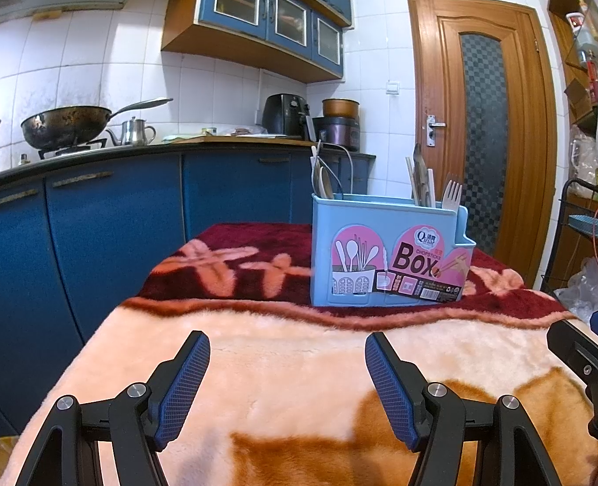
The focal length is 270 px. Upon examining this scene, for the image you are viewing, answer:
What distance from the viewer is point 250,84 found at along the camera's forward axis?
1.36 m

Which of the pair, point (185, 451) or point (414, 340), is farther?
point (414, 340)

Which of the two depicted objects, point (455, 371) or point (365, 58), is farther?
point (365, 58)

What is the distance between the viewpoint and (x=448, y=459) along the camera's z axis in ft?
0.14

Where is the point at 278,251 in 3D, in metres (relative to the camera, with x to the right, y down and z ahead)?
(-0.032, 0.012, 0.412)

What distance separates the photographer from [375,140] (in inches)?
61.60

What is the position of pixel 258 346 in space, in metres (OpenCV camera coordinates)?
(-0.032, 0.080, 0.199)

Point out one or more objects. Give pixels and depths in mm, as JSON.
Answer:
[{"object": "plush peach-and-brown blanket", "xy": [296, 358], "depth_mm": 189}]

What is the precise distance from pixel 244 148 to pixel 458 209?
2.306ft

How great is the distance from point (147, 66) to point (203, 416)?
132.6 cm

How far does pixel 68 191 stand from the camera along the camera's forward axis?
43.7 cm

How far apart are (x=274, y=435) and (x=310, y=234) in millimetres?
406

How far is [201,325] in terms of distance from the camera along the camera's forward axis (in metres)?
0.22

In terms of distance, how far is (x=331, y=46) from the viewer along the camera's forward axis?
137.7 centimetres

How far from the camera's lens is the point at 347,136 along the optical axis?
145.5 centimetres

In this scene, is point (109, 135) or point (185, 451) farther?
point (109, 135)

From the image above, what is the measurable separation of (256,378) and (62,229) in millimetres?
593

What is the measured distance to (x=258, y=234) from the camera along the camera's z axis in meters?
0.50
